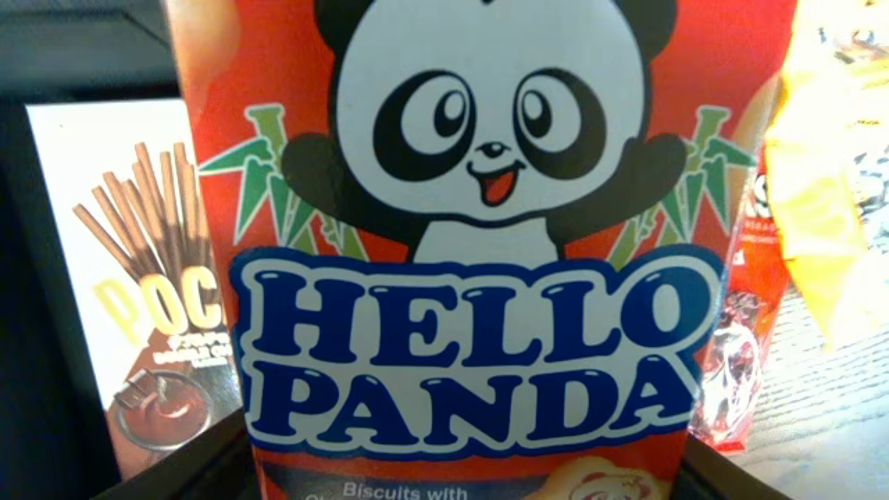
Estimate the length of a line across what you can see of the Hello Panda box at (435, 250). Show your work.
Real size ≈ 6.7 cm
Opposite edges: (214, 250), (725, 250)
Size in the image = 725 - 214 = 511 px
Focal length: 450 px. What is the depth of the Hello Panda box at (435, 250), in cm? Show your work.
Depth = focal length × real size / size in the image = 450 × 6.7 / 511 = 5.9 cm
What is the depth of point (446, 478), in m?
0.06
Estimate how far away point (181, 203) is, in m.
0.15
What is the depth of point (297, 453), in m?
0.06
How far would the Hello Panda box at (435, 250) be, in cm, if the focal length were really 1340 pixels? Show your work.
Depth = focal length × real size / size in the image = 1340 × 6.7 / 511 = 17.6 cm
